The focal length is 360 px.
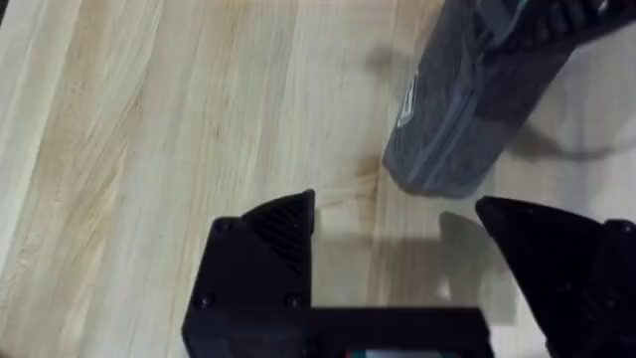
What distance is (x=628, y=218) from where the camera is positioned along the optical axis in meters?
0.271

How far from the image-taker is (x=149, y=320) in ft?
0.973

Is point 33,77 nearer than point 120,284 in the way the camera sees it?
No

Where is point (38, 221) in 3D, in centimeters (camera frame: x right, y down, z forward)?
(-25.1, 3.5, 32.8)

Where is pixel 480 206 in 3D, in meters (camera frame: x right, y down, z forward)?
(0.088, 0.013, 0.193)

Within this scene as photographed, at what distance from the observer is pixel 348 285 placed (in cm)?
28.4

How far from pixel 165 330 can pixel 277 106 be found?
20.9 cm

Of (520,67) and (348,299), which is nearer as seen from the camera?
(520,67)

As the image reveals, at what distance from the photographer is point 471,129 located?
21.1 cm

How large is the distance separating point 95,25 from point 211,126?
0.173 metres

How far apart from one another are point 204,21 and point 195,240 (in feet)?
0.690

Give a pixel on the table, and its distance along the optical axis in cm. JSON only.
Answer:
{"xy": [150, 110], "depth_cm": 33.8}

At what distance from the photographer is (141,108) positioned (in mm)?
340

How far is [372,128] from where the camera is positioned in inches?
12.18

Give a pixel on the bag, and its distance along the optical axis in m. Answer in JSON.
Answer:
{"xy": [467, 110], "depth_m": 0.199}

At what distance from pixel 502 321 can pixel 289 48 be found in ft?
0.939

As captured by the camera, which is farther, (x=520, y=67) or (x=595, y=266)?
(x=520, y=67)

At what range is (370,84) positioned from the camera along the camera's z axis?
12.52 inches

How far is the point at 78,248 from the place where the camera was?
12.50 inches
